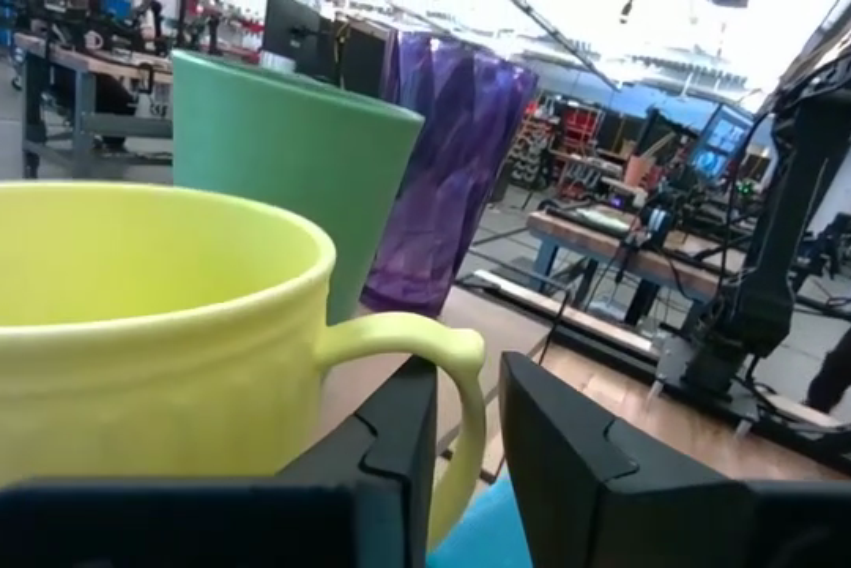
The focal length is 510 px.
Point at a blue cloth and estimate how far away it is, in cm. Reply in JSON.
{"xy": [486, 543], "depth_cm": 30.9}
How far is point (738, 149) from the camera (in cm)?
280.8
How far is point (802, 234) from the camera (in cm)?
61.0
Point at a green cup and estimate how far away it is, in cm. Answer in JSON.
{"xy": [297, 144], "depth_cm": 14.7}
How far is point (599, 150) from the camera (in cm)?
503.2
